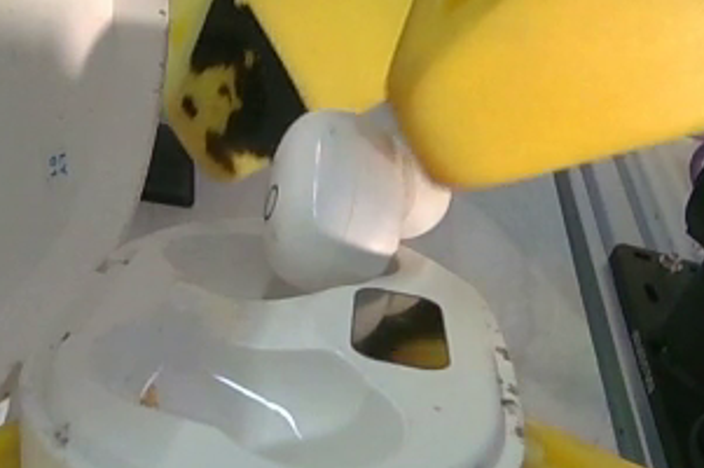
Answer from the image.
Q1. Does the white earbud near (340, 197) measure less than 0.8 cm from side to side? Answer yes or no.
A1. no

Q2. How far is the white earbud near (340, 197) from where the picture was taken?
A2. 8.7 cm

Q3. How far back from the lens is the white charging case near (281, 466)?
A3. 6.9 cm

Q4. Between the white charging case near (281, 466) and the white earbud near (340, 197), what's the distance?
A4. 2.7 cm

